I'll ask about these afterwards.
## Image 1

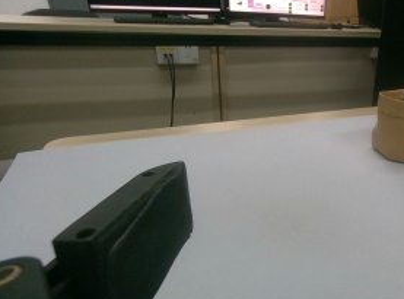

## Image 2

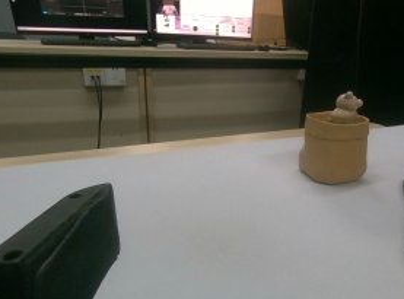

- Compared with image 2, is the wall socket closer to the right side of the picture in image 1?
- Yes.
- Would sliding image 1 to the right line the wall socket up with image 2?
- No.
